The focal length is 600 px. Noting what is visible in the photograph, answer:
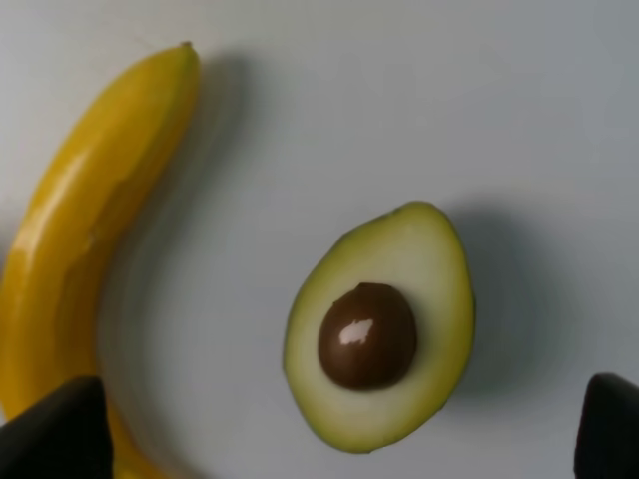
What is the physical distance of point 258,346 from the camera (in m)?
0.251

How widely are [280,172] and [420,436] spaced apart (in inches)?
4.84

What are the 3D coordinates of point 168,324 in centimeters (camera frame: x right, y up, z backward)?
(-6.3, -3.4, -25.5)

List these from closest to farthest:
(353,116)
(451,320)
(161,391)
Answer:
(451,320) < (353,116) < (161,391)

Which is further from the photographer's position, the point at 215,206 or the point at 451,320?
the point at 215,206

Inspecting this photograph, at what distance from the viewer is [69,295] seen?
0.227 m

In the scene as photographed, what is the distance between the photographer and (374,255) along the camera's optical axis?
0.696 feet

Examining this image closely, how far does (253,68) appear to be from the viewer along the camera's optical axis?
234mm

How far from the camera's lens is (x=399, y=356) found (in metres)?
0.200

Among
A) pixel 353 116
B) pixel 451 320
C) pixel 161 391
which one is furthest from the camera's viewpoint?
pixel 161 391

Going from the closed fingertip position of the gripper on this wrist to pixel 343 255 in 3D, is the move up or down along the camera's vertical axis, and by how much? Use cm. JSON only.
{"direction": "up", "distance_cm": 2.6}

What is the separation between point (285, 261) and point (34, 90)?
123 mm

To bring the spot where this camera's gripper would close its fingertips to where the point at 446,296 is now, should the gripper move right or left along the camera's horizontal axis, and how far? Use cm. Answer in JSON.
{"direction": "right", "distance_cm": 4.0}

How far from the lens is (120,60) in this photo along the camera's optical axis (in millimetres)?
240

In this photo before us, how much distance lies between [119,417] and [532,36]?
0.741 feet

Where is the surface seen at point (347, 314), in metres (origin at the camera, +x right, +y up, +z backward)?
(0.010, -0.024, -0.202)

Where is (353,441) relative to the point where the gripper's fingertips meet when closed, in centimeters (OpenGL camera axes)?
(0.8, -3.8, -9.1)

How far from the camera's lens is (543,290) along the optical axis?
0.231 m

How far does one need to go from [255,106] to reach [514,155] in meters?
0.100

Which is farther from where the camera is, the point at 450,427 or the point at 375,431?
the point at 450,427

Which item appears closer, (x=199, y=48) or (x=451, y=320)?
(x=451, y=320)

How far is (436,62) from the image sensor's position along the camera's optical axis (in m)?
0.224

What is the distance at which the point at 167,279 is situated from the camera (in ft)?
0.825

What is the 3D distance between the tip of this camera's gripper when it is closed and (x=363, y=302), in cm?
8.5

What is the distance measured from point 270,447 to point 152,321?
0.241ft

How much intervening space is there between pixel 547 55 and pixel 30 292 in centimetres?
20.5

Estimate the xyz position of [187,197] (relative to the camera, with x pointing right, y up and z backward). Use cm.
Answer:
(-5.3, 1.9, -24.5)
